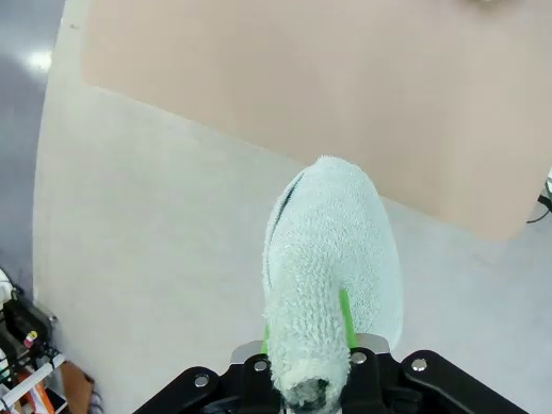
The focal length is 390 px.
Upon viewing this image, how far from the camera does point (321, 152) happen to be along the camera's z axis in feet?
1.33

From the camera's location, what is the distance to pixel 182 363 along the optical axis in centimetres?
174.7

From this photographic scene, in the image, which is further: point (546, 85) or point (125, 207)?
point (125, 207)

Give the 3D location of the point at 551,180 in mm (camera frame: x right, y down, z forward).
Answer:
(384, -38, 442)

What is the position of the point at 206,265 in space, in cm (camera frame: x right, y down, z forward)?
(-28.2, 23.7, 153.3)

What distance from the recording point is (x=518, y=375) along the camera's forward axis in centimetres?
108.9

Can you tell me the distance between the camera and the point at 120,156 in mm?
1517

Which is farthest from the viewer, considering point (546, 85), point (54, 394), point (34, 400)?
point (54, 394)

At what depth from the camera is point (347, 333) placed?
0.378 feet

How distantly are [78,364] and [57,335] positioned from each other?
0.739 ft

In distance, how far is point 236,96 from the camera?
0.41m

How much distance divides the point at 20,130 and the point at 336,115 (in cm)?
194.9

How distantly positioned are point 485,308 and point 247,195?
90.8 centimetres

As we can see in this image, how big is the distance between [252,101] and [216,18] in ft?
0.34

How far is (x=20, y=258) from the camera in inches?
77.52

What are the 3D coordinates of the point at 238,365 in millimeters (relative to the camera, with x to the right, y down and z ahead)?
(-11, 48, 109)

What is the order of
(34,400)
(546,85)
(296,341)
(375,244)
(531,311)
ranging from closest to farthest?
(296,341) < (375,244) < (546,85) < (531,311) < (34,400)

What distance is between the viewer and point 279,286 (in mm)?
131

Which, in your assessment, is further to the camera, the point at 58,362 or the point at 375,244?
the point at 58,362

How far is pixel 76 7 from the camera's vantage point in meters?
1.40

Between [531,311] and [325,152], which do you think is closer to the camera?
[325,152]

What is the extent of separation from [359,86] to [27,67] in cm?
190.1

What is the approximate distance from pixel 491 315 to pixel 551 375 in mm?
402
